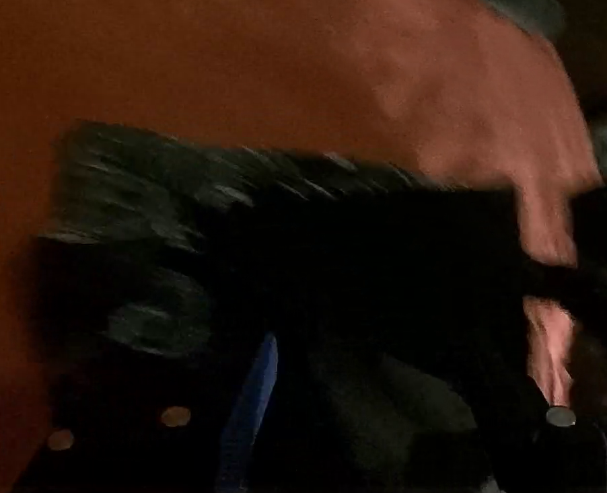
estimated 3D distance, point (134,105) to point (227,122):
5.5 centimeters
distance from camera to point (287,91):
25.4 centimeters
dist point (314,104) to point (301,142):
3.6 centimeters
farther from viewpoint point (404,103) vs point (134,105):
Point (404,103)
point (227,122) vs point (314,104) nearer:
Point (227,122)
